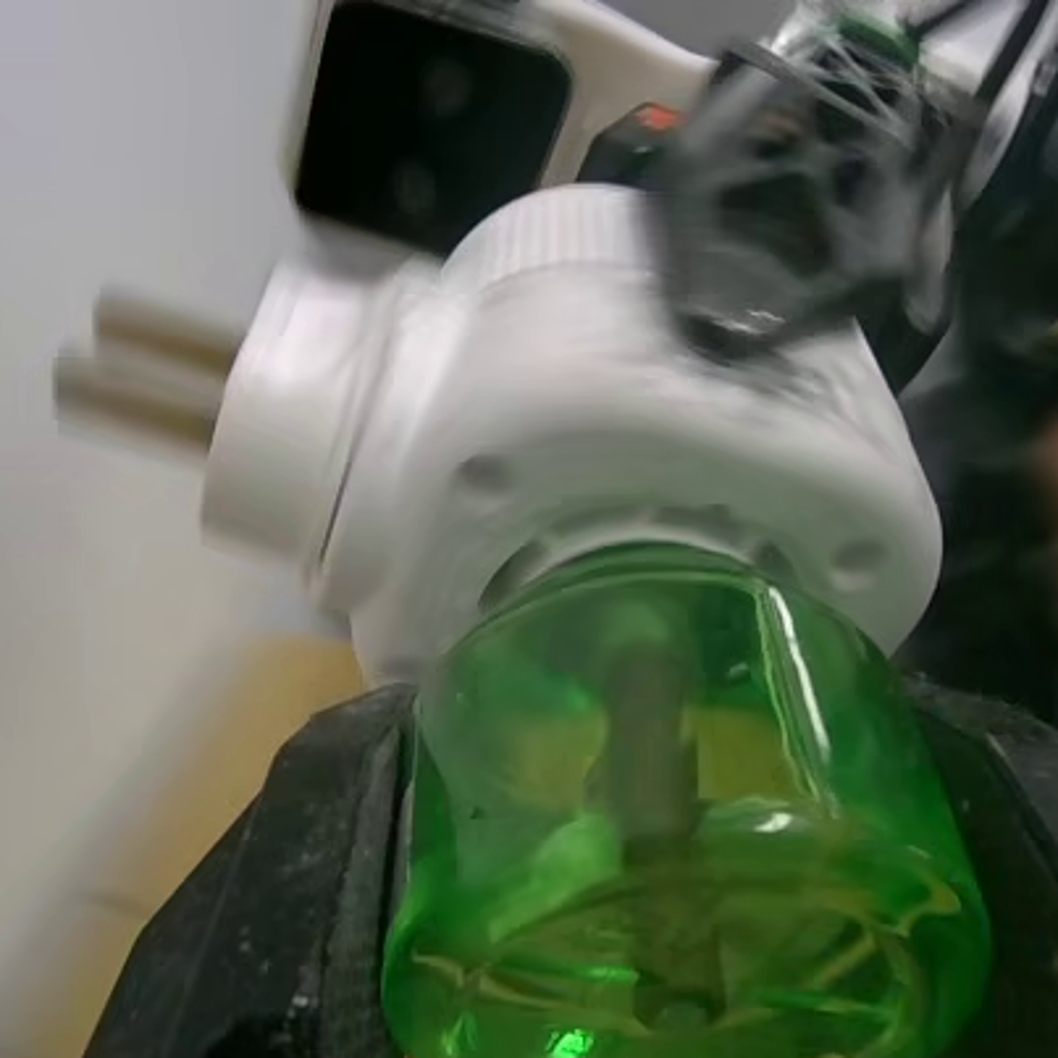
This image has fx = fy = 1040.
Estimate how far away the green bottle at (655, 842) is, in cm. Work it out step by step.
True size ~ 3.8 cm
Edge pixels: (414, 812), (974, 883)
Size in the image = sqrt((974 - 414)**2 + (883 - 812)**2) = 564 px
Depth = focal length * true size / size in the image = 1040 * 3.8 / 564 = 7.0 cm
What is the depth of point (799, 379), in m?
0.095
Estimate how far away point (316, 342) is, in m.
0.098
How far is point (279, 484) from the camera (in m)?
0.095
